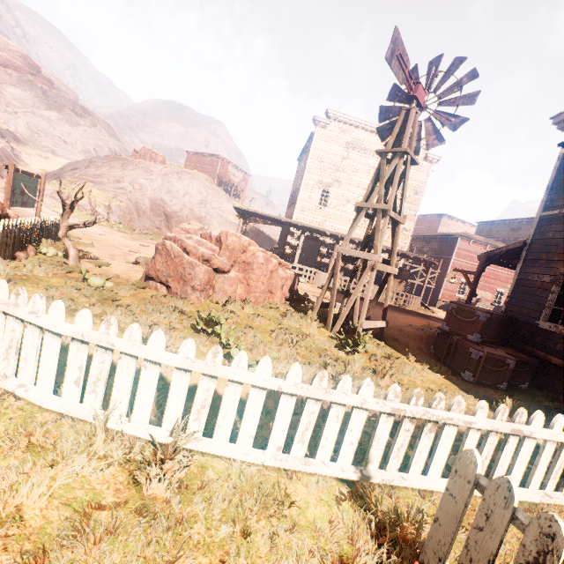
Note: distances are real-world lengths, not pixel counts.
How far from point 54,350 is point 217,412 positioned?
70.4 inches

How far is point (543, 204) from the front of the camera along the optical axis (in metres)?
8.89

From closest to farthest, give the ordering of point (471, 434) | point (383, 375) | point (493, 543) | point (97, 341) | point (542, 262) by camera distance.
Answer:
point (493, 543), point (97, 341), point (471, 434), point (383, 375), point (542, 262)

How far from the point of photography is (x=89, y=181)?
29484 millimetres

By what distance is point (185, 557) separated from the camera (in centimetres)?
181

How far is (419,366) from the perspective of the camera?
723 centimetres

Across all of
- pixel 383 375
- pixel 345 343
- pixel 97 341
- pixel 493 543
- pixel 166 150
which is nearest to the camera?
pixel 493 543

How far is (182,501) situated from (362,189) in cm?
2375

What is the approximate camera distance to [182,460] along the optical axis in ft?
7.49

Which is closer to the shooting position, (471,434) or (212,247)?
(471,434)

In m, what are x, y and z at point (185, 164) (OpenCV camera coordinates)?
(-18.09, -22.06, 52.88)

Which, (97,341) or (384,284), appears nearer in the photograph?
(97,341)

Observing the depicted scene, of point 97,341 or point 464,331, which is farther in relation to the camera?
point 464,331

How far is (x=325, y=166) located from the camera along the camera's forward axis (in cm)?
2227

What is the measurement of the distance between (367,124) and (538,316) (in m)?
19.1

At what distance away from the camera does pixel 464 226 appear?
155ft

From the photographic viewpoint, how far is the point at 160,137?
78500 millimetres

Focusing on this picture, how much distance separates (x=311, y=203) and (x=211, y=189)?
1742 cm

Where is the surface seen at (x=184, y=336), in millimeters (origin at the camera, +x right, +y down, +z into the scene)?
(-1752, 975, 5074)

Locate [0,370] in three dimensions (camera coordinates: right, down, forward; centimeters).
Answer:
(-277, 87, 277)

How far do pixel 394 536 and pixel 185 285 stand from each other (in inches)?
258

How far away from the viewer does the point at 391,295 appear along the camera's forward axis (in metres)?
20.3

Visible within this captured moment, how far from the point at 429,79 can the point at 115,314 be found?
10.3m
